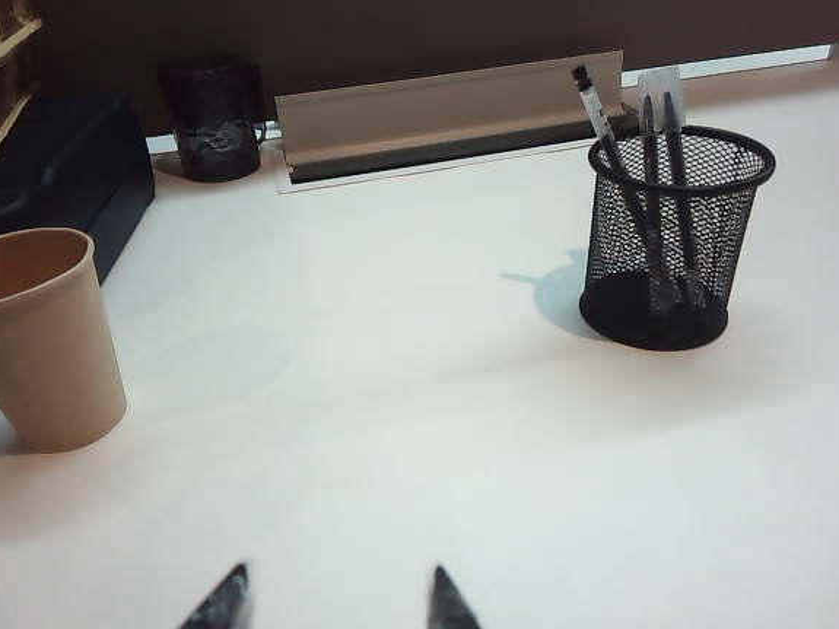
In the real world, the longest dimension of the pen container at column 671, row 209 is about 12.5 centimeters.
The distance from the camera to the dark mug at column 210, row 91 is 58.8 centimeters.
The vector from the beige cup at column 16, row 299 to the pen container at column 671, row 209 has a length of 30.0 centimeters.
